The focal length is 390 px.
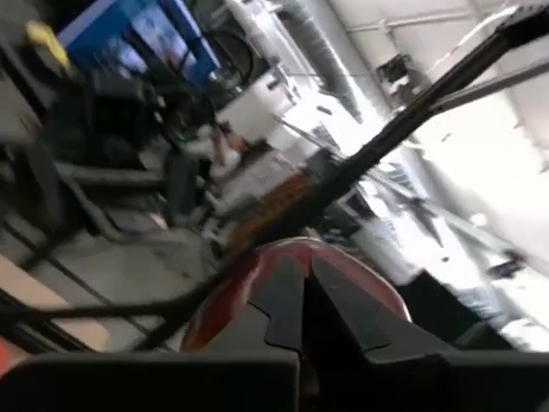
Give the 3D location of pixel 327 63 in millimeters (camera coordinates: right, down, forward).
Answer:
(585, -1567, 4244)

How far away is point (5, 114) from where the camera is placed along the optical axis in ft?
9.801

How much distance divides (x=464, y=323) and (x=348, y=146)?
322.6 centimetres

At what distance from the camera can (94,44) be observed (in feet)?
3.903

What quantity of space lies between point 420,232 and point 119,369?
5.186 meters

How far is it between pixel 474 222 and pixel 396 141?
4118 millimetres

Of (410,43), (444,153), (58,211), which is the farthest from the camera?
(444,153)

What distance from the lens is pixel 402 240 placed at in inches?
197.25

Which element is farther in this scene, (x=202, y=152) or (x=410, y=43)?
(x=410, y=43)

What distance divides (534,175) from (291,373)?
368.2 cm

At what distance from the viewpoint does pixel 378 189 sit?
5.079 meters

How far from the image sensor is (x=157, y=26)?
129.6 centimetres

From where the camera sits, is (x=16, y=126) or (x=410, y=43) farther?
(x=410, y=43)

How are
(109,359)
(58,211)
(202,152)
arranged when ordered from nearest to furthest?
(109,359) → (58,211) → (202,152)

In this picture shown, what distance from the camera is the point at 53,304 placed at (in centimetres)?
76.5

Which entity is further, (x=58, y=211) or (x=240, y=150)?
(x=240, y=150)

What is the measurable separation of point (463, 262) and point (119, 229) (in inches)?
176.06

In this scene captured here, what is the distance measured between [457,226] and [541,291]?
983 millimetres

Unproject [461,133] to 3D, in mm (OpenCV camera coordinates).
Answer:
(1705, -659, 3518)

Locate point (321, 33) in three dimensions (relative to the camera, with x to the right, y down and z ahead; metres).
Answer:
(0.486, -1.769, 3.960)

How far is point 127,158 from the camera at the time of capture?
1.156 feet

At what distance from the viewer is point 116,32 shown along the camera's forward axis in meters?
1.209

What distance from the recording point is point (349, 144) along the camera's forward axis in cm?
489.8
